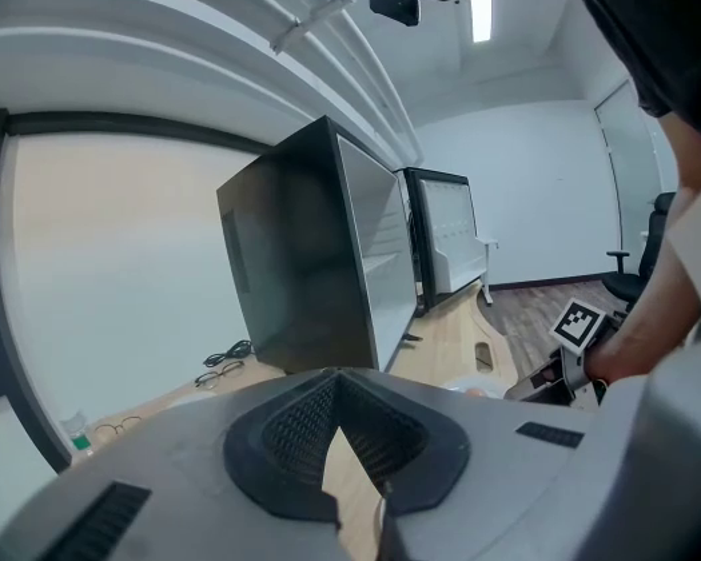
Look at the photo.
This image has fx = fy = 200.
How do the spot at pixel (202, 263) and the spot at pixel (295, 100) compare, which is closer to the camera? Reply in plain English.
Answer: That's the spot at pixel (202, 263).
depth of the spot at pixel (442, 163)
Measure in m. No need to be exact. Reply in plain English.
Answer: Its depth is about 2.44m.
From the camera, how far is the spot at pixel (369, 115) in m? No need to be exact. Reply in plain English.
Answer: 1.29m or so.
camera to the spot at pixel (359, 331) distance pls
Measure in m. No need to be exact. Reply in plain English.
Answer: Approximately 0.32m.
